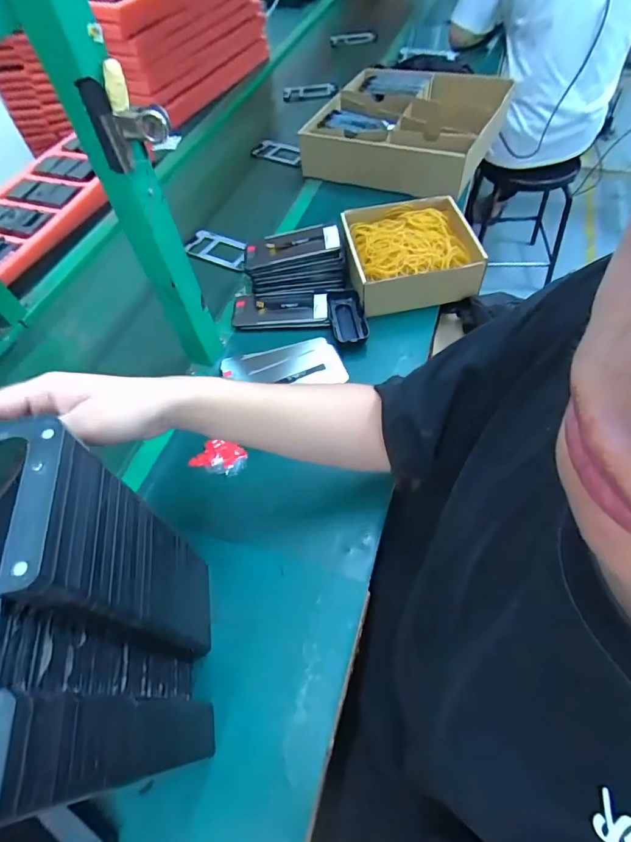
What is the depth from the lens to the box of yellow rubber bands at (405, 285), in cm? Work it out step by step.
Opposite edges: (349, 273), (484, 251)
Real size across the view ≈ 22.6 cm
Apparent size = sqrt((484 - 349)^2 + (273 - 251)^2) = 137 px
Focal length ≈ 430 px
Depth = focal length * real size / apparent size = 430 * 22.6 / 137 = 70.9 cm
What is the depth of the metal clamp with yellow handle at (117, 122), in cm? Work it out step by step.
Opposite edges: (104, 60), (165, 144)
Real size across the view ≈ 9.3 cm
Apparent size = sqrt((165 - 104)^2 + (144 - 60)^2) = 104 px
Depth = focal length * real size / apparent size = 430 * 9.3 / 104 = 38.5 cm
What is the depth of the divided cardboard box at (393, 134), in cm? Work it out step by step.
Opposite edges: (305, 123), (493, 141)
Real size across the view ≈ 41.6 cm
Apparent size = sqrt((493 - 305)^2 + (141 - 123)^2) = 189 px
Depth = focal length * real size / apparent size = 430 * 41.6 / 189 = 94.6 cm
